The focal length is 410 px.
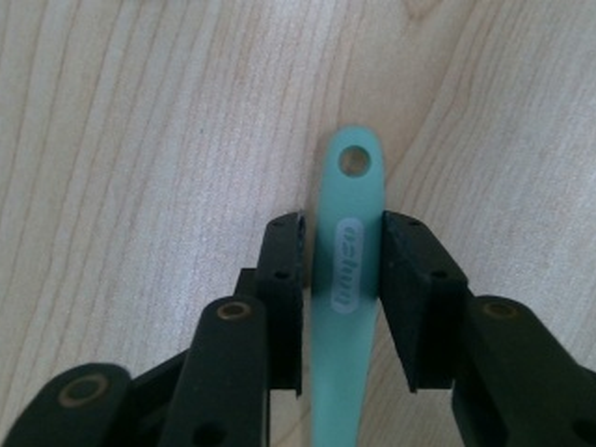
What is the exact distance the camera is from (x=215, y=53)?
0.10 m

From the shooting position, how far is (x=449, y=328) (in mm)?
73

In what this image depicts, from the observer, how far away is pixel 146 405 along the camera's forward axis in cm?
6.3

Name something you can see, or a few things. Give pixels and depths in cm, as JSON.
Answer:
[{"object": "teal utensil handle", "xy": [351, 187], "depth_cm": 9.0}]

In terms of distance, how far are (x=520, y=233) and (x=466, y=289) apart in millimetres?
49

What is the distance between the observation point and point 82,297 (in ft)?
0.38

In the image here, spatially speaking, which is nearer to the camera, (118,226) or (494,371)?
(494,371)

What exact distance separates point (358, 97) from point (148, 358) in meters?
0.09

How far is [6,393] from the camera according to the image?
119mm

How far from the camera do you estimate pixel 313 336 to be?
94 mm

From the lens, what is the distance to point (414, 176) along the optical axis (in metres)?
0.11

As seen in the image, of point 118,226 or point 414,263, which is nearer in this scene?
point 414,263

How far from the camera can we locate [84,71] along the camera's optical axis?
0.11 m

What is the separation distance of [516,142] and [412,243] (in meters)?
0.05

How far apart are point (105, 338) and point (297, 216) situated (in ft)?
0.22

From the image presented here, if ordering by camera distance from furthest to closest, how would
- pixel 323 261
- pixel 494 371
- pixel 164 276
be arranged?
1. pixel 164 276
2. pixel 323 261
3. pixel 494 371

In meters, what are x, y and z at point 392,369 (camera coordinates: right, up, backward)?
(0.027, -0.042, -0.115)

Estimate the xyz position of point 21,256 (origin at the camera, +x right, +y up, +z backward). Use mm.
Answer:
(-78, -9, -113)
